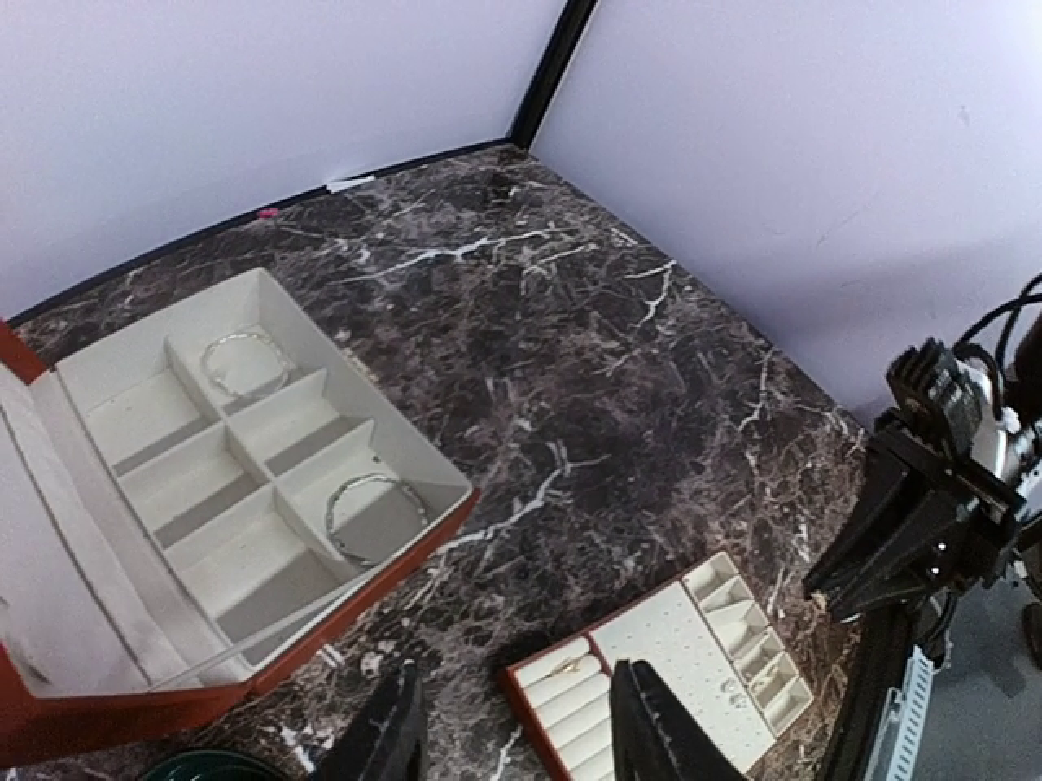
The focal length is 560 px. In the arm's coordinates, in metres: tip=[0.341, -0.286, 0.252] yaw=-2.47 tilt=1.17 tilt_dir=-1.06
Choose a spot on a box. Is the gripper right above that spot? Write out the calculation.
Box: at (188, 479)
Spot straight below the gripper: (368, 754)
Error right in the picture ≈ -0.137 m
Error up in the picture ≈ 0.146 m
Picture right, in the arm's axes = (cos(yaw), sin(yaw)) = (cos(-2.47), sin(-2.47)) = (-0.783, -0.622)
Picture up, in the arm's axes = (-sin(yaw), cos(yaw)) = (0.622, -0.783)
Move = error right · picture right + error up · picture up = -0.137 · (-0.783, -0.622) + 0.146 · (0.622, -0.783) = (0.198, -0.029) m
Goal = tip + move = (0.341, -0.286) + (0.198, -0.029) = (0.539, -0.315) m
Length of the move = √(0.198² + (-0.029)²) = 0.200 m
Lined up (within 0.02 m)? 0.200 ≥ 0.02, so no
